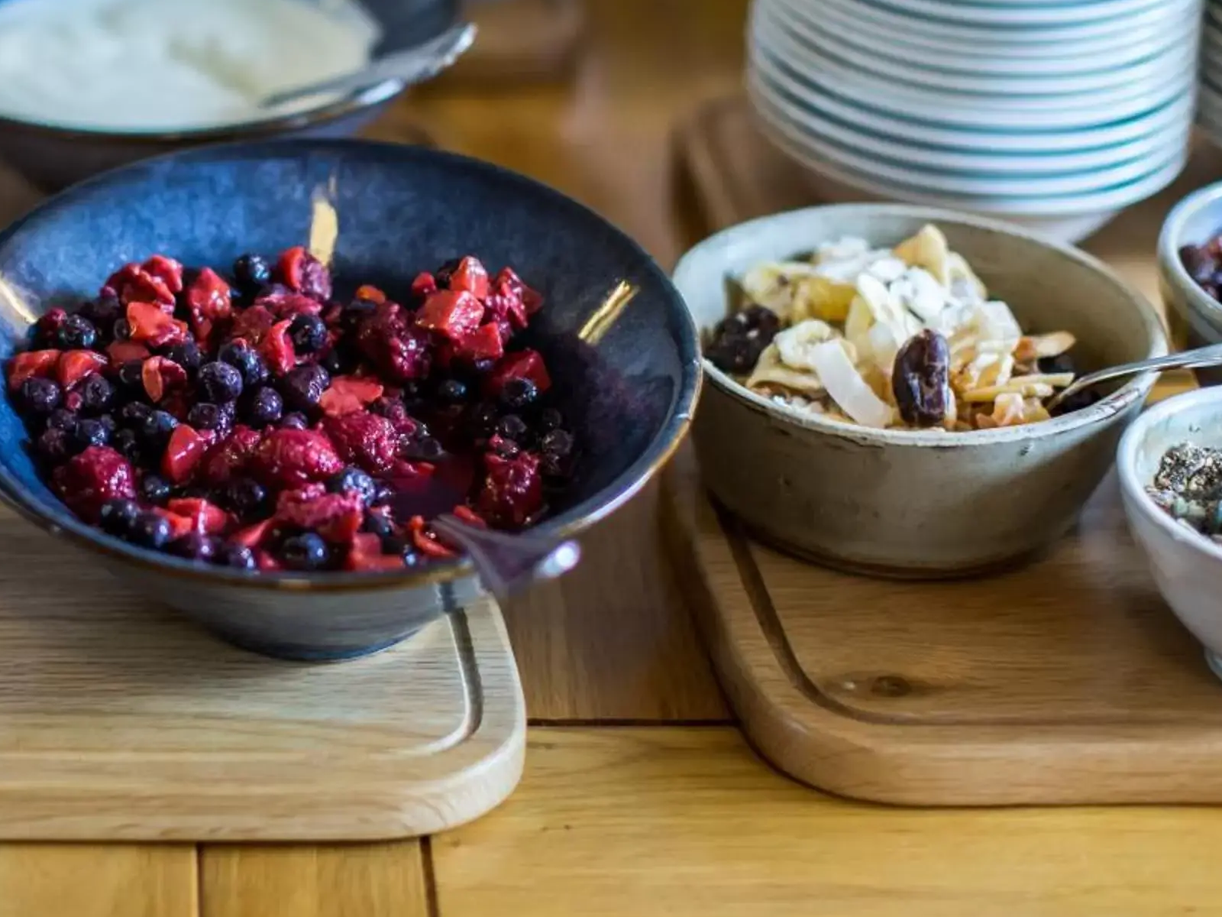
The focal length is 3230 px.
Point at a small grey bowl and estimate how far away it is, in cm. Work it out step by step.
Position in the image: (901, 464)
Endpoints: (695, 436), (1153, 381)
Size in pixels = sqrt((1153 - 695)^2 + (436 - 381)^2) = 461 px
Actual size ≈ 15.7 cm
Depth = focal length * actual size / size in pixels = 3230 * 15.7 / 461 = 110.0 cm
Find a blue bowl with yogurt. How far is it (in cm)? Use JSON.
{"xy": [152, 6], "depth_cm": 135.8}
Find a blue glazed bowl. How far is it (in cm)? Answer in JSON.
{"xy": [383, 248], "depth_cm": 116.4}
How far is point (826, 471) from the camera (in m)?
1.087
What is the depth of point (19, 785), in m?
1.025
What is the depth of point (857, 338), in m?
1.123
